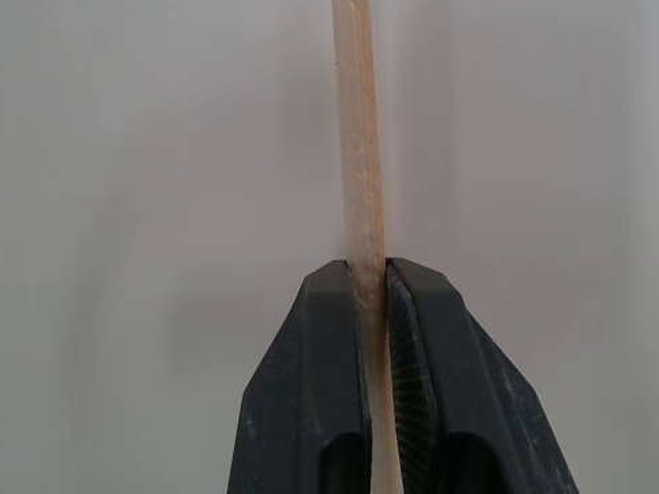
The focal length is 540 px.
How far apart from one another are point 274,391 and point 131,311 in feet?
0.207

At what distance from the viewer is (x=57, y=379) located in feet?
0.376

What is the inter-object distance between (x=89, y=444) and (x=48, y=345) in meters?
0.023

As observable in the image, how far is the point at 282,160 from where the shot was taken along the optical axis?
0.397 feet

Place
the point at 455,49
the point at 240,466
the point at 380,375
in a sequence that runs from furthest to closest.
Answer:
the point at 455,49
the point at 380,375
the point at 240,466

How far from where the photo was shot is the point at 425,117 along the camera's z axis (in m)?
0.126

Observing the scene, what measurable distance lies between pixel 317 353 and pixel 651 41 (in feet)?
0.398

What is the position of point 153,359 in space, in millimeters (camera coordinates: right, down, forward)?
(-38, 24, 115)

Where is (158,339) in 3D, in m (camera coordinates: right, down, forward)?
(-0.037, 0.020, 0.116)

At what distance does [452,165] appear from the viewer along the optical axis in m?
0.125

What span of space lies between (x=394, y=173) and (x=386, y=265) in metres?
0.035

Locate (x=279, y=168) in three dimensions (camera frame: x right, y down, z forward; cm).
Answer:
(-1.1, -1.8, 12.1)

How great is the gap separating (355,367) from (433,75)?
8.5 cm

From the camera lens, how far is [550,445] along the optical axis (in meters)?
0.062

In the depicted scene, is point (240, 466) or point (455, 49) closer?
point (240, 466)

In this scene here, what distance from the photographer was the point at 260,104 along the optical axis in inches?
4.83

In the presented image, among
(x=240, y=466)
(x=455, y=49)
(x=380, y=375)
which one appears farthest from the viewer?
(x=455, y=49)

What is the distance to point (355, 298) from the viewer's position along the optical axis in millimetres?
79

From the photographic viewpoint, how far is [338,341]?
70mm

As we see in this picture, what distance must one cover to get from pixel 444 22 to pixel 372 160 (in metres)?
0.055

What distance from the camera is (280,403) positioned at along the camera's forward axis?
6.4 centimetres

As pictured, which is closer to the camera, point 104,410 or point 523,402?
point 523,402

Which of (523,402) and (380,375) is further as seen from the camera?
(380,375)
